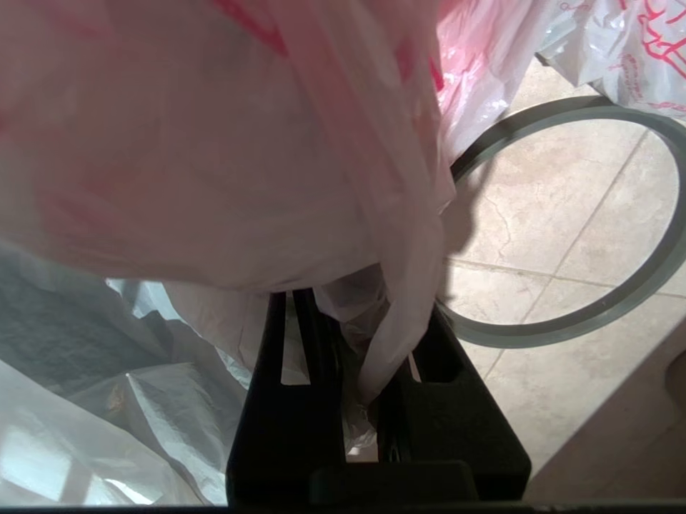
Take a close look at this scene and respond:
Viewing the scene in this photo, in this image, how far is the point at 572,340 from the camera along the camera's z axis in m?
0.518

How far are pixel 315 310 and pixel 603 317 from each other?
48.0 centimetres

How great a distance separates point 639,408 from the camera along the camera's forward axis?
0.608 metres

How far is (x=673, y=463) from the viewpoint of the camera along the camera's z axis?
0.700 meters

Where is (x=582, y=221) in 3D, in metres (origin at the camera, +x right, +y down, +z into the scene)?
(0.209, -0.031, 0.422)

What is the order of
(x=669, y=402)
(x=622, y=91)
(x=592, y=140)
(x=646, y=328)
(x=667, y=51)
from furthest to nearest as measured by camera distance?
1. (x=669, y=402)
2. (x=646, y=328)
3. (x=592, y=140)
4. (x=622, y=91)
5. (x=667, y=51)

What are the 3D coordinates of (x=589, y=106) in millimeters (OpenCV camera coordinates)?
(180, -110, 353)

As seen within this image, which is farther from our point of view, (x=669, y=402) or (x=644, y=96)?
(x=669, y=402)

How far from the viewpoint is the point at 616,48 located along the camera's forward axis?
0.261 meters

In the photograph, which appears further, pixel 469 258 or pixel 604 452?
pixel 604 452

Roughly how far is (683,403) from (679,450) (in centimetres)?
18.3

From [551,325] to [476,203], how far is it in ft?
0.610

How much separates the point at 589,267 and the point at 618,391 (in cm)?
22.0

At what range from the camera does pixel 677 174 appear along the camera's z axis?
1.326 feet

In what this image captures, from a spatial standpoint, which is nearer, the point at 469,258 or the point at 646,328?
the point at 469,258

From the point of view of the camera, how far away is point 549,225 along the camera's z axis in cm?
42.1

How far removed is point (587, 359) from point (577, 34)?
0.392 meters

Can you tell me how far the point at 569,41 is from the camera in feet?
0.889

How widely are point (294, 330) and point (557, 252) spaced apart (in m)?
0.416

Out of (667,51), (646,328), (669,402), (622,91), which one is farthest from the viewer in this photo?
(669,402)

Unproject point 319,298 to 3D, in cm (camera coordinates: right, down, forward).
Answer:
(-0.4, 0.7, 8.1)

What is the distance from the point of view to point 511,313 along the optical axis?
18.94 inches

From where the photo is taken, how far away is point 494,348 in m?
0.493
